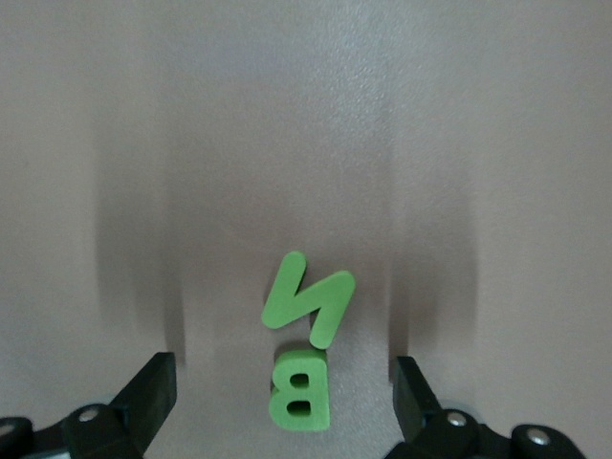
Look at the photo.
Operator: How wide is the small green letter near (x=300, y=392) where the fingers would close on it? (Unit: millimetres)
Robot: 23 mm.
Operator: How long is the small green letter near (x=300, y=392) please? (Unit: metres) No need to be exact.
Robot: 0.03 m.
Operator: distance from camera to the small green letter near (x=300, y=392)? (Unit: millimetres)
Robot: 148 mm.
